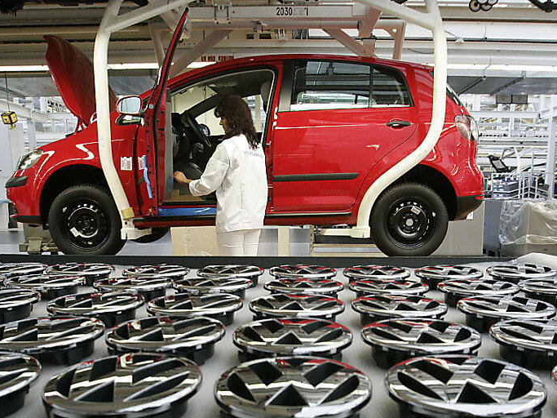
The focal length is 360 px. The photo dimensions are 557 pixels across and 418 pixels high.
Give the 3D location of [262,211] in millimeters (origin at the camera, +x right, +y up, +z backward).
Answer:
(-109, -13, -2263)

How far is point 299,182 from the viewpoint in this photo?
2689mm

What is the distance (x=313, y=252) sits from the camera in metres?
4.65

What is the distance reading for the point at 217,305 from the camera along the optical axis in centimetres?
69

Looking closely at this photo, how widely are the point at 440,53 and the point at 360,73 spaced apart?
24.0 inches

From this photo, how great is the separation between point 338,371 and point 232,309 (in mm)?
270

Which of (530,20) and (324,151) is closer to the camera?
(324,151)

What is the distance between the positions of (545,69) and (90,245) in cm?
642

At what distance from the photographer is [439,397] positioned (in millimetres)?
415

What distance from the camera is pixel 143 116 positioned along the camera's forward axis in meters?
2.57

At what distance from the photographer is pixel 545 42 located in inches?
204

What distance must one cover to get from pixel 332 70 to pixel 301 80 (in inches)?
9.7

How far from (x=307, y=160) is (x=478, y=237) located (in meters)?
3.13

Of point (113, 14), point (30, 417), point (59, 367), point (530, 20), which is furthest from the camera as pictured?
point (530, 20)

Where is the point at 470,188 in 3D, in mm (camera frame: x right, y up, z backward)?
(1389, 152, -2804)

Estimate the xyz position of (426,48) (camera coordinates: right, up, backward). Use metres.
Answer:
(1.98, 2.17, -5.14)

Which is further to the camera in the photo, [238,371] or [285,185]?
[285,185]

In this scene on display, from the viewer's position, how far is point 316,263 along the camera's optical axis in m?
1.28

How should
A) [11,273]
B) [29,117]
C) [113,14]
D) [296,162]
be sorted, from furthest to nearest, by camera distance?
[29,117] > [296,162] > [113,14] > [11,273]

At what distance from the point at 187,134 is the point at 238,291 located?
2908mm

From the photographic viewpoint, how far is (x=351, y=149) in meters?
2.69

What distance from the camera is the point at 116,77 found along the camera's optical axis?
18.0ft

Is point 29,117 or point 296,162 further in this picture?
point 29,117
